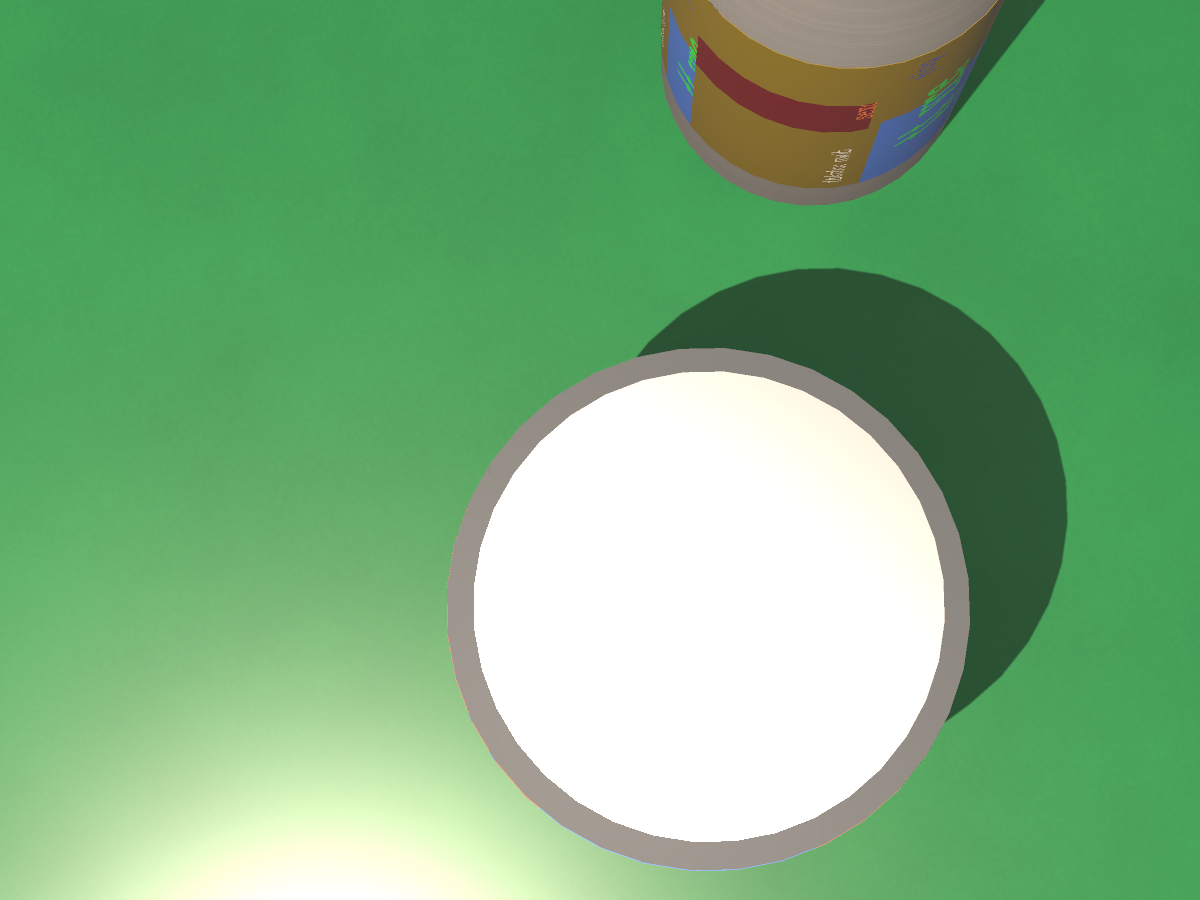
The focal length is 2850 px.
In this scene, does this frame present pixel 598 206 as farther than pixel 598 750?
Yes

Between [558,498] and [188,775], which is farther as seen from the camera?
[188,775]

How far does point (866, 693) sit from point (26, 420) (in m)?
0.187

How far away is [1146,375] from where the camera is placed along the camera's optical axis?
51.4 cm

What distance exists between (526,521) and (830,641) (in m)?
0.046

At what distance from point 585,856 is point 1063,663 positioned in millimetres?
92

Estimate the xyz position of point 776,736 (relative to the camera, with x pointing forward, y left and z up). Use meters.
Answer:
(0.397, -0.025, -0.040)

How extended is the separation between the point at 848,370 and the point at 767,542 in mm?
119

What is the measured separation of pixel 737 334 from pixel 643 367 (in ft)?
0.367

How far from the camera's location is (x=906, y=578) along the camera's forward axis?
1.310 ft

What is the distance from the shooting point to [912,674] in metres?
0.398

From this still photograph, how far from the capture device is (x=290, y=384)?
20.27 inches

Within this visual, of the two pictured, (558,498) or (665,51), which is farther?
(665,51)

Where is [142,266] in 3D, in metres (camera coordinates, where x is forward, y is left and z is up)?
(0.518, 0.083, 0.033)

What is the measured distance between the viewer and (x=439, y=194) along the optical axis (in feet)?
1.702

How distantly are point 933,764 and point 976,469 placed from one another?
53 mm

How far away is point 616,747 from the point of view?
397mm

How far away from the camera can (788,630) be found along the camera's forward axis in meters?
0.399

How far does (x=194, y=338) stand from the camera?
51.6 cm

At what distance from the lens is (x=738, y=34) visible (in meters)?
0.425

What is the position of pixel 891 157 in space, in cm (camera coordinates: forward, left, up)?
(49.1, -5.0, 5.0)
